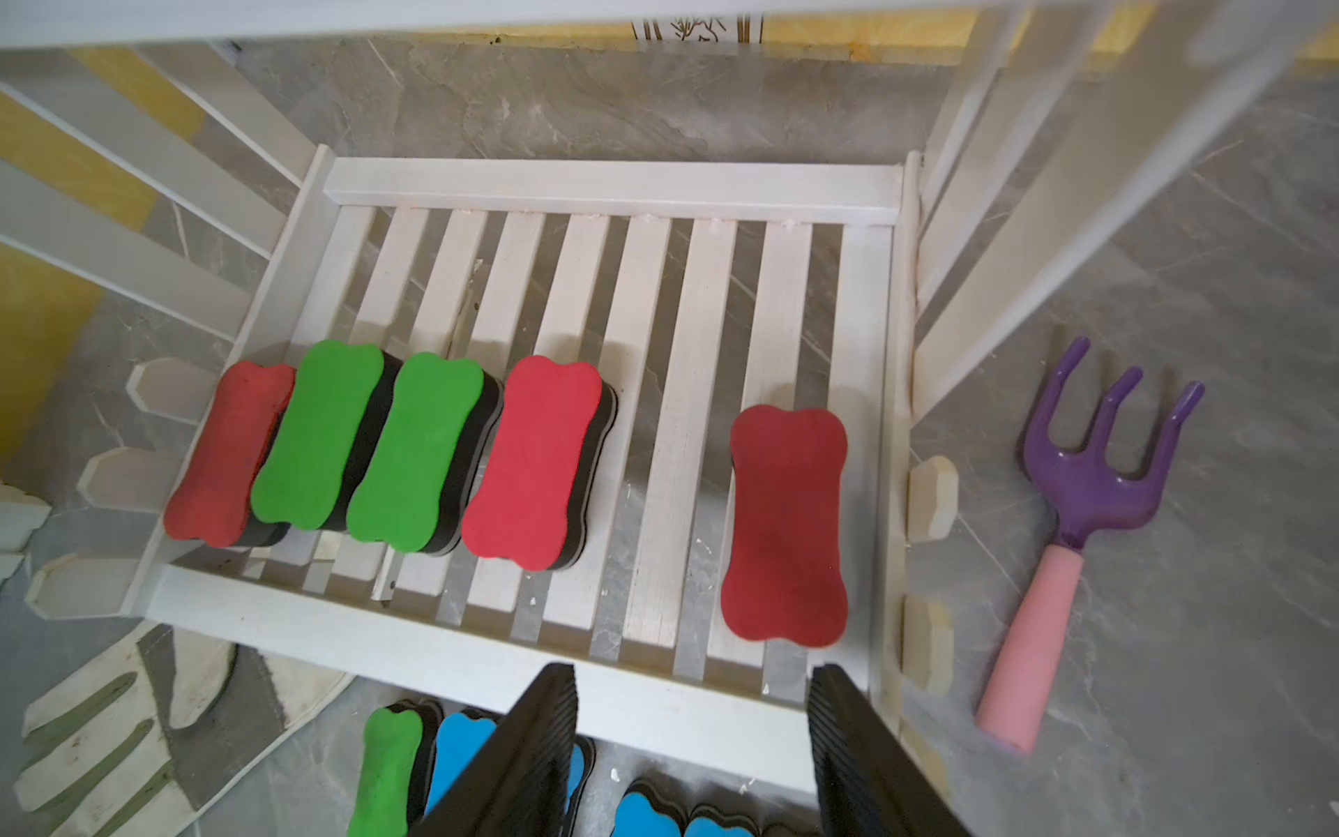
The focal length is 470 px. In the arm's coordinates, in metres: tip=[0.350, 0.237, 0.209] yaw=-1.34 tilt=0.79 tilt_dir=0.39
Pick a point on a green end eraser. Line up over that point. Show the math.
Green end eraser: pixel (406, 510)
Going straight down, the gripper lands at: (717, 648)
Error right in the picture ≈ -0.112 m
Error up in the picture ≈ 0.042 m
Picture right, in the arm's axes = (cos(yaw), sin(yaw)) = (cos(-1.34), sin(-1.34)) = (0.229, -0.973)
Picture up, in the arm's axes = (-sin(yaw), cos(yaw)) = (0.973, 0.229)
Move = error right · picture right + error up · picture up = -0.112 · (0.229, -0.973) + 0.042 · (0.973, 0.229) = (0.015, 0.119) m
Goal = tip + move = (0.350, 0.237) + (0.015, 0.119) = (0.365, 0.356) m
Length of the move = √(0.015² + 0.119²) = 0.120 m
Lined up already (within 0.02 m)? 0.120 ≥ 0.02, so no
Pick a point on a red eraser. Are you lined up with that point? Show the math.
Red eraser: pixel (783, 591)
Going straight down, the gripper lands at: (717, 648)
Error right in the picture ≈ 0.022 m
Error up in the picture ≈ 0.018 m
Picture right, in the arm's axes = (cos(yaw), sin(yaw)) = (cos(-1.34), sin(-1.34)) = (0.229, -0.973)
Picture up, in the arm's axes = (-sin(yaw), cos(yaw)) = (0.973, 0.229)
Move = error right · picture right + error up · picture up = 0.022 · (0.229, -0.973) + 0.018 · (0.973, 0.229) = (0.023, -0.017) m
Goal = tip + move = (0.350, 0.237) + (0.023, -0.017) = (0.373, 0.220) m
Length of the move = √(0.023² + (-0.017)²) = 0.029 m
Lined up (within 0.02 m)? 0.029 ≥ 0.02, so no
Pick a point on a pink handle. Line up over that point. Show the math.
Pink handle: pixel (1011, 710)
Going straight down, the gripper lands at: (717, 648)
Error right in the picture ≈ 0.137 m
Error up in the picture ≈ -0.035 m
Picture right, in the arm's axes = (cos(yaw), sin(yaw)) = (cos(-1.34), sin(-1.34)) = (0.229, -0.973)
Picture up, in the arm's axes = (-sin(yaw), cos(yaw)) = (0.973, 0.229)
Move = error right · picture right + error up · picture up = 0.137 · (0.229, -0.973) + (-0.035) · (0.973, 0.229) = (-0.003, -0.141) m
Goal = tip + move = (0.350, 0.237) + (-0.003, -0.141) = (0.347, 0.096) m
Length of the move = √((-0.003)² + (-0.141)²) = 0.141 m
Lined up already (within 0.02 m)? 0.141 ≥ 0.02, so no
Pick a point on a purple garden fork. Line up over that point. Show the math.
Purple garden fork: pixel (1095, 498)
Going straight down, the gripper lands at: (717, 648)
Error right in the picture ≈ 0.204 m
Error up in the picture ≈ 0.066 m
Picture right, in the arm's axes = (cos(yaw), sin(yaw)) = (cos(-1.34), sin(-1.34)) = (0.229, -0.973)
Picture up, in the arm's axes = (-sin(yaw), cos(yaw)) = (0.973, 0.229)
Move = error right · picture right + error up · picture up = 0.204 · (0.229, -0.973) + 0.066 · (0.973, 0.229) = (0.111, -0.183) m
Goal = tip + move = (0.350, 0.237) + (0.111, -0.183) = (0.461, 0.054) m
Length of the move = √(0.111² + (-0.183)²) = 0.214 m
Lined up already (within 0.02 m)? 0.214 ≥ 0.02, so no
